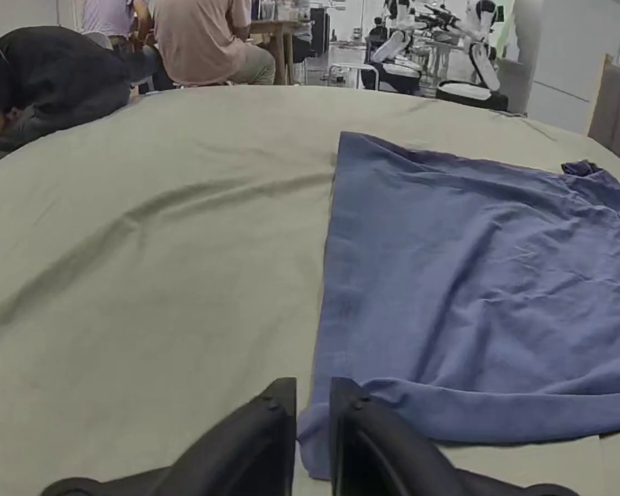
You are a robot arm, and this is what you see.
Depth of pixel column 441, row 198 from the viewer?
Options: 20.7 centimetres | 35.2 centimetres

35.2 centimetres

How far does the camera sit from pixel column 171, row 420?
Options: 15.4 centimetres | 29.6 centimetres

15.4 centimetres

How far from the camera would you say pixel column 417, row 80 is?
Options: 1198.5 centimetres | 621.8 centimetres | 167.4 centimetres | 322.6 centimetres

322.6 centimetres

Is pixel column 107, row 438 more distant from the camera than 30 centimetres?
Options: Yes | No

No

